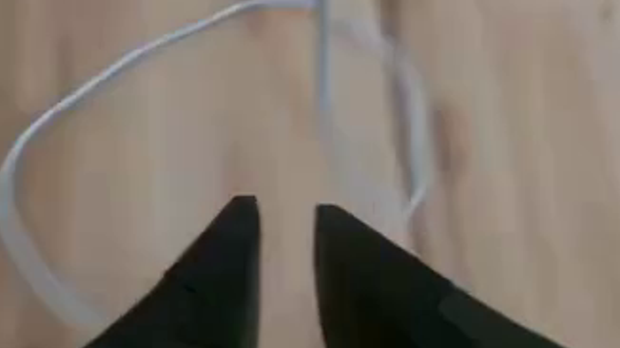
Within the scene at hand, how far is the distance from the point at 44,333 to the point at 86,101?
0.252 feet

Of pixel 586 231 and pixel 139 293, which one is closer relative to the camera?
pixel 139 293

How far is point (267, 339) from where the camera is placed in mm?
205

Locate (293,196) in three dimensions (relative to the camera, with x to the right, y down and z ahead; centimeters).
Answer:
(-0.7, 0.8, 21.7)

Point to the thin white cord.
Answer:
(314, 2)

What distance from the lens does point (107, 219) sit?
0.20 metres

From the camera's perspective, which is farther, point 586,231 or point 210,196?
point 586,231

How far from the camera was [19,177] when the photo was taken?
0.19 m

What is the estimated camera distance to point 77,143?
200 millimetres

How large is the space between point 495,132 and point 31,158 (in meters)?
0.17

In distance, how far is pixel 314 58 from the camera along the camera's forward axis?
0.754ft

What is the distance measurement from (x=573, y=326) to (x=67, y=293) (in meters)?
0.17

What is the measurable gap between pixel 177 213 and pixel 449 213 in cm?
9.7

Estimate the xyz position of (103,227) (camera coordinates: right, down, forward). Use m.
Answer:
(-0.068, 0.018, 0.198)

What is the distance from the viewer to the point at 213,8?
0.22 meters

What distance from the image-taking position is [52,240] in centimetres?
19.3

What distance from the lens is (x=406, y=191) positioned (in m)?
0.23

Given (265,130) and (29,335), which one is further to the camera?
(265,130)
